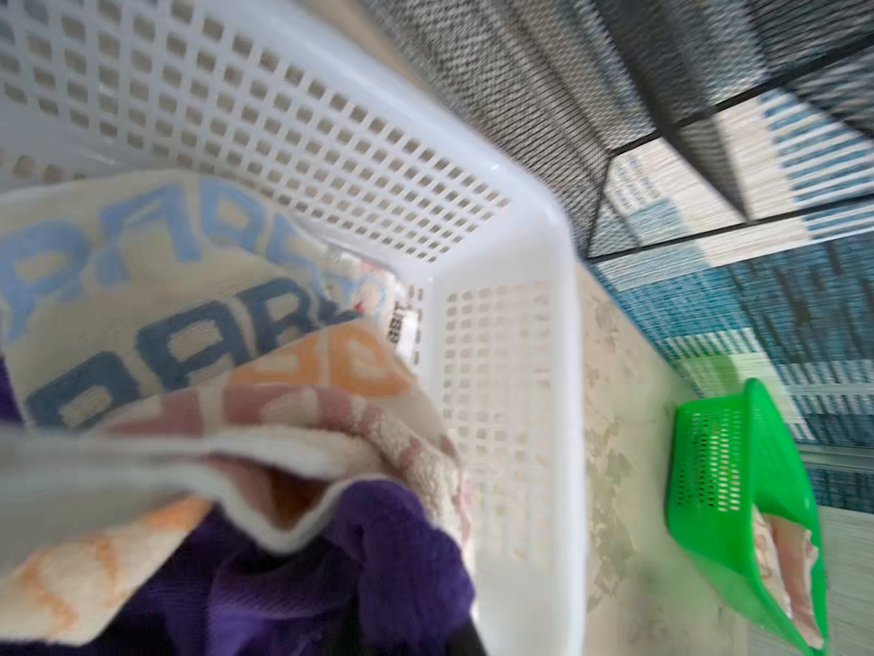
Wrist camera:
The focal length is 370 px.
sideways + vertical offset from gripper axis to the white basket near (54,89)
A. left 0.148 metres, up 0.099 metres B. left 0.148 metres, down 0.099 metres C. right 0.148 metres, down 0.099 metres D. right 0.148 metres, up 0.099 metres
A.

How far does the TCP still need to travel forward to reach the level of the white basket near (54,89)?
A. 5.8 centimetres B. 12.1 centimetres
B.

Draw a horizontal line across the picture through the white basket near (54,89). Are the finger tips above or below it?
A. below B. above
A.

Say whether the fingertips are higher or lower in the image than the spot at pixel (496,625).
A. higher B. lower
A.

